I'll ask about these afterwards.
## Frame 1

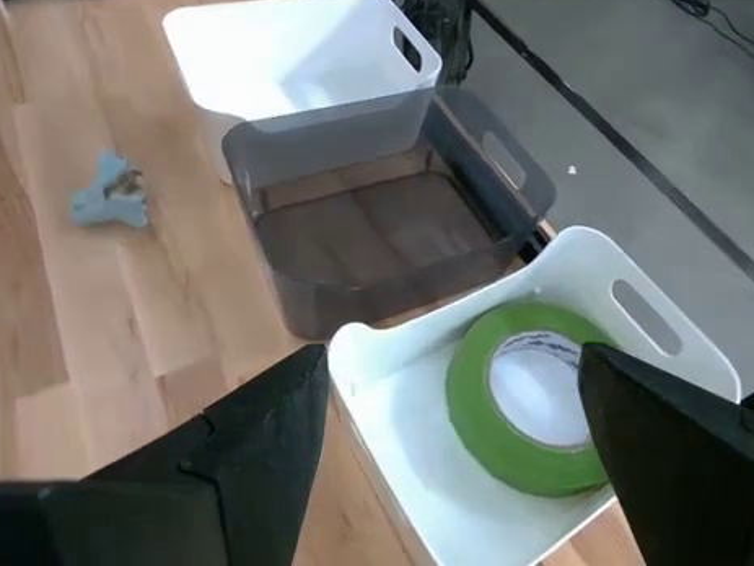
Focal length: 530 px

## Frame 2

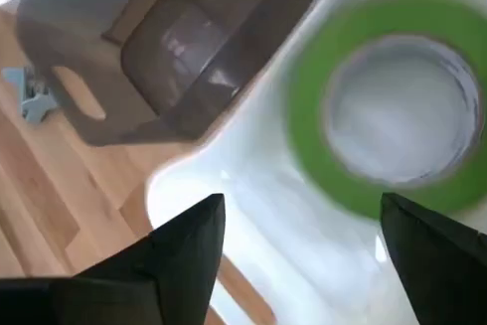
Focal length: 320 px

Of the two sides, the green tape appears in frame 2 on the right.
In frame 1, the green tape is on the right.
